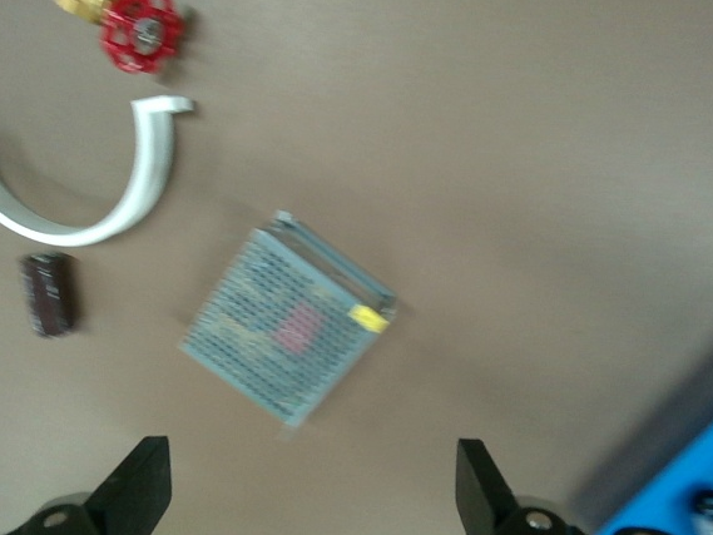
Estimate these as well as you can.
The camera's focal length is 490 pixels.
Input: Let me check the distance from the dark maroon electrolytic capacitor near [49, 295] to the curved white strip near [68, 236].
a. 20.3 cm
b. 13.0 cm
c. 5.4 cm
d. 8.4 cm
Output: c
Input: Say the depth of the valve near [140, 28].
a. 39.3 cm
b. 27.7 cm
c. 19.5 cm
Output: b
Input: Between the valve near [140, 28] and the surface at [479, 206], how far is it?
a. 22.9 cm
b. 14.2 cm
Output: a
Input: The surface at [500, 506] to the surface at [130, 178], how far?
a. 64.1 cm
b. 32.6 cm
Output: b
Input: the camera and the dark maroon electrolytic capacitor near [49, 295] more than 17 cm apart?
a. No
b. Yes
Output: b
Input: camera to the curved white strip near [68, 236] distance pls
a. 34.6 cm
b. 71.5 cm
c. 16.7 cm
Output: a
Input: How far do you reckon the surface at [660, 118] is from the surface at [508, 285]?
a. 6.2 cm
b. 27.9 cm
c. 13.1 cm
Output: c
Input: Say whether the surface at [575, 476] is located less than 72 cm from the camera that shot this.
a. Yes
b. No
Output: a
